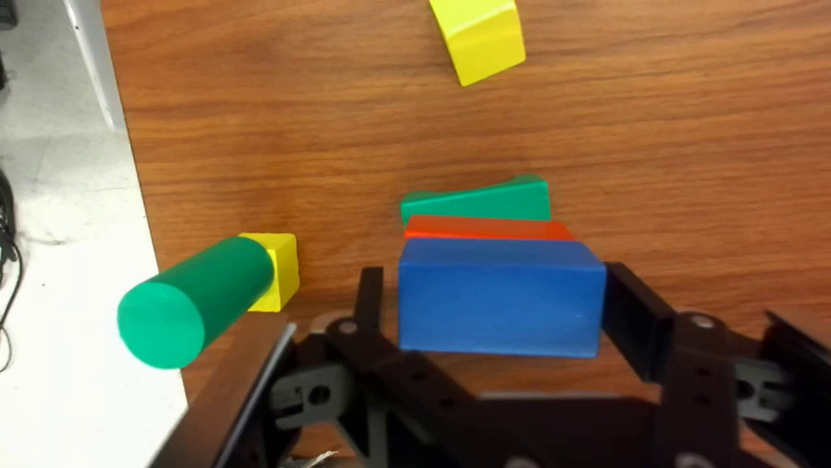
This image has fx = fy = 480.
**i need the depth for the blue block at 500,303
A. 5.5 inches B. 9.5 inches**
A. 5.5 inches

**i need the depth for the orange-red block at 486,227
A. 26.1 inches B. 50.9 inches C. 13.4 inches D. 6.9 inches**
D. 6.9 inches

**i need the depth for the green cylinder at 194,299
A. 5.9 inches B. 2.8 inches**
A. 5.9 inches

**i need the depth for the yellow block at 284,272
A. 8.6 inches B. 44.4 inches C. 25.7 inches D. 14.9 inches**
A. 8.6 inches

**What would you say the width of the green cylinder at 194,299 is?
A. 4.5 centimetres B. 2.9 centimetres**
B. 2.9 centimetres

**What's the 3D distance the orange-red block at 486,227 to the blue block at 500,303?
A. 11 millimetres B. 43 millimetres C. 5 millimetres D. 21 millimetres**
B. 43 millimetres

